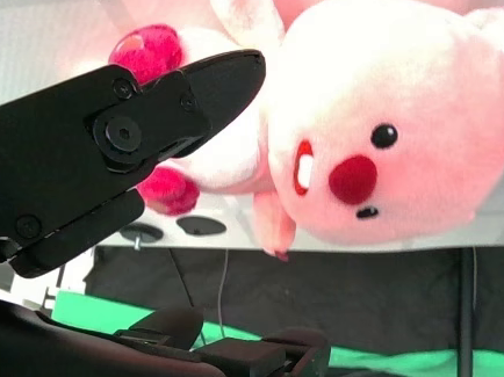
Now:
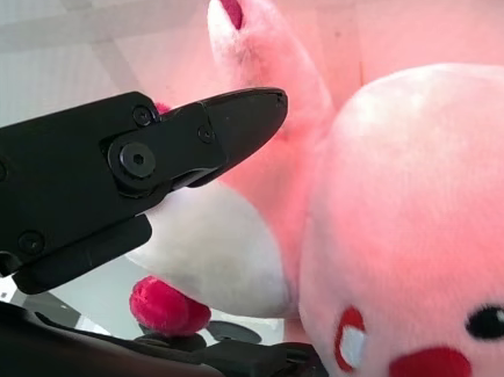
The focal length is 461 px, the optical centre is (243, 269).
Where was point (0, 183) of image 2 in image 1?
on the gripper
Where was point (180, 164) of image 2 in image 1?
moved
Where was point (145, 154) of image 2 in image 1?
moved
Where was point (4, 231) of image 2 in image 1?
on the gripper
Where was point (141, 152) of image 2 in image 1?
moved
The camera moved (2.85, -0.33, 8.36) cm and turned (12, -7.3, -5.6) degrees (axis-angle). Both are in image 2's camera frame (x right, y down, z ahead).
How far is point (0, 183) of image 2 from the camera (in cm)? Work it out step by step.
In image 1: it moves with the camera, so can't triangulate
Depth ≈ 6.9 cm
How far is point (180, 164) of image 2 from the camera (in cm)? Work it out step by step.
In image 1: it moved, so can't triangulate
Depth ≈ 9.0 cm
